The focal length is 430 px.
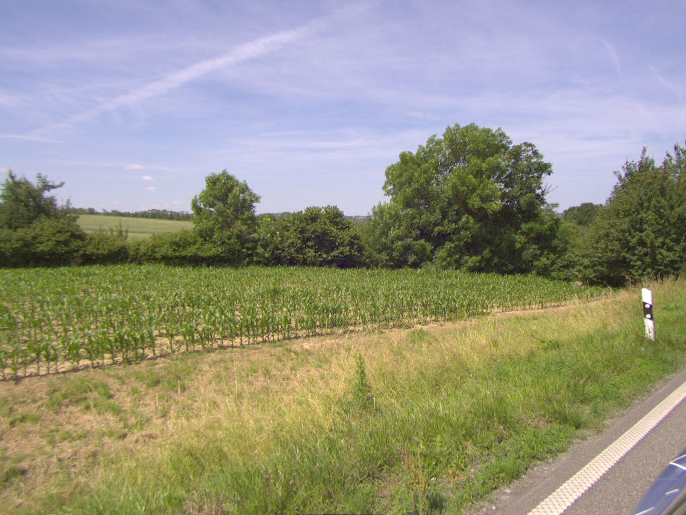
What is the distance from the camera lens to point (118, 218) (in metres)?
39.0

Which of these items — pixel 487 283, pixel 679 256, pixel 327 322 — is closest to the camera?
pixel 327 322

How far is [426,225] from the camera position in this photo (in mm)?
31535

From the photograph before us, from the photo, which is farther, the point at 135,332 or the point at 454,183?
the point at 454,183

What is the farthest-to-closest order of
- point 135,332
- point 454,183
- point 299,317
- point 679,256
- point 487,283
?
point 454,183 → point 679,256 → point 487,283 → point 299,317 → point 135,332

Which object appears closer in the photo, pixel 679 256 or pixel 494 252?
pixel 679 256

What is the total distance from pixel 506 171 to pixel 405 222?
905cm

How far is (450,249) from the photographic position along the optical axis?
3096 centimetres

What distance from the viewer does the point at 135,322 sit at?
9615 mm

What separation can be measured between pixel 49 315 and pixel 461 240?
88.4 feet

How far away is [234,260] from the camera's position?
2762cm

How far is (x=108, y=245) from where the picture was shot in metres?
24.8

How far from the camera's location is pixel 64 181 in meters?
27.5

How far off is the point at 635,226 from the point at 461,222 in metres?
10.4

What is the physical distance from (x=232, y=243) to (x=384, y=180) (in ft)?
45.1

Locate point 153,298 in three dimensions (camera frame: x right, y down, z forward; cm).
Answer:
(-630, 131, 1417)

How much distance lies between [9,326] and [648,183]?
34.2 meters

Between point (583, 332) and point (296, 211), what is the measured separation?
21579mm

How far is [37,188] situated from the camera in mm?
25569

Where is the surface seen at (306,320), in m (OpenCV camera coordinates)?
(-0.92, 1.51, 10.72)

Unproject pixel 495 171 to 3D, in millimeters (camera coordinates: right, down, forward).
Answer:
(11357, -6195, 31611)

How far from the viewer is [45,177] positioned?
26.4 m
